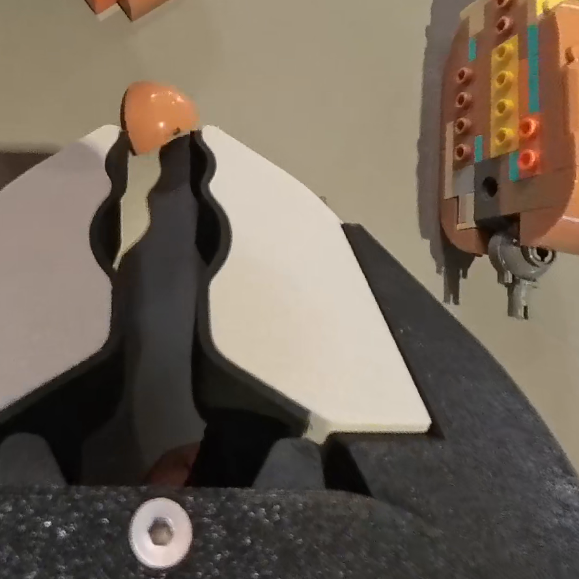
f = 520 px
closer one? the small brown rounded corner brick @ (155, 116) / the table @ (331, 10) the small brown rounded corner brick
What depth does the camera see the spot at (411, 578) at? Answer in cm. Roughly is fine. approximately 6 centimetres
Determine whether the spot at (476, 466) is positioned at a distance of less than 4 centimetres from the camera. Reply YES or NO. NO
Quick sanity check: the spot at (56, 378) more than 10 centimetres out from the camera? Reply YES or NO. NO
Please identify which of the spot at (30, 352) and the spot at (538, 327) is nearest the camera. the spot at (30, 352)
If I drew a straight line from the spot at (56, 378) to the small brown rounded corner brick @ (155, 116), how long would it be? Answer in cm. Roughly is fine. approximately 9 centimetres
